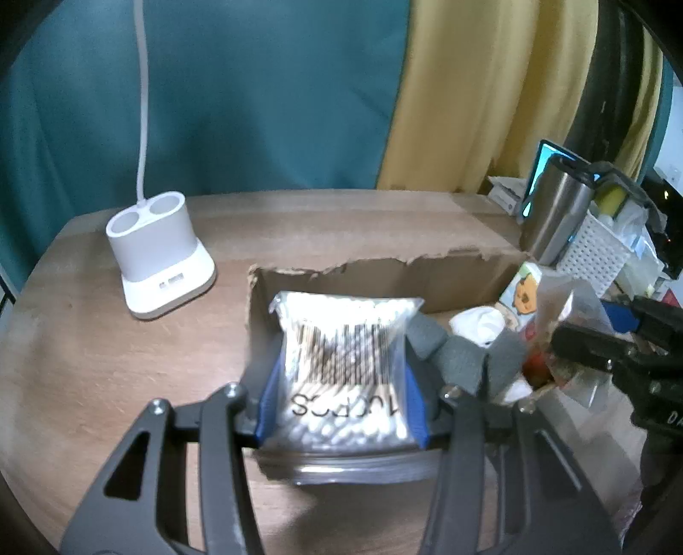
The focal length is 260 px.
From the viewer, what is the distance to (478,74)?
0.265 m

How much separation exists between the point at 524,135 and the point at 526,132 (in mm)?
11

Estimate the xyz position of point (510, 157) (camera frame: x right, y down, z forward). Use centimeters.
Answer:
(37.7, -26.6, 44.9)

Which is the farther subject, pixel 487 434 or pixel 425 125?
pixel 425 125

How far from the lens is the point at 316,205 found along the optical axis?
370 mm

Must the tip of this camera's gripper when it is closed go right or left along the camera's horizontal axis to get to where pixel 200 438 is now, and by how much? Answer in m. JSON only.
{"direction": "left", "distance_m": 0.037}

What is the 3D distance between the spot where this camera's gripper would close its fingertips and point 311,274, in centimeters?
6.0

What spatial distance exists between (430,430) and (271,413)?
0.050 metres

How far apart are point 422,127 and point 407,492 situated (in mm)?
439

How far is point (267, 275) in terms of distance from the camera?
16.6 cm

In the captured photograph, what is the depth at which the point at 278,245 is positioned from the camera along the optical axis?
296mm

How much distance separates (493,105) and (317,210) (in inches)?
14.42

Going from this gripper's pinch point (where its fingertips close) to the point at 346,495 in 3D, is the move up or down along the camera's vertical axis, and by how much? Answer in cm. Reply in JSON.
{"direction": "down", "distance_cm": 10.3}

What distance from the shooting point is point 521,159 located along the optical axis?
42.8 centimetres

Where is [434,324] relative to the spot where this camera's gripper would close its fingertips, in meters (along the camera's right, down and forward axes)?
(0.068, -0.001, 0.048)

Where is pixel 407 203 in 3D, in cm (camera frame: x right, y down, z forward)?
(11.0, -11.9, 40.5)

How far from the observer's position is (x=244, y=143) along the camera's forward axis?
0.321 m

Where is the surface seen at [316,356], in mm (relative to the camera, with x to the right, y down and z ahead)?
(-9, 30, 97)

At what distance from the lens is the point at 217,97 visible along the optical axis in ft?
0.843

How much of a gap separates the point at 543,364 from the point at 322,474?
6.96 inches

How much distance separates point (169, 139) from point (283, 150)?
0.174 metres

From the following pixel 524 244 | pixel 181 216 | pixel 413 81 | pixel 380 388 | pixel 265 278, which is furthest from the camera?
pixel 524 244

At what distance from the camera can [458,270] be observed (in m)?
0.202

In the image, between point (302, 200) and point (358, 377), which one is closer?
point (358, 377)

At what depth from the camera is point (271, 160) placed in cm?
35.3

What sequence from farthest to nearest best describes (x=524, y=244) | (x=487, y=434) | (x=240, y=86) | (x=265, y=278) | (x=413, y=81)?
(x=524, y=244) > (x=413, y=81) > (x=240, y=86) > (x=265, y=278) > (x=487, y=434)

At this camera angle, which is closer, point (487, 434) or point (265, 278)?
point (487, 434)
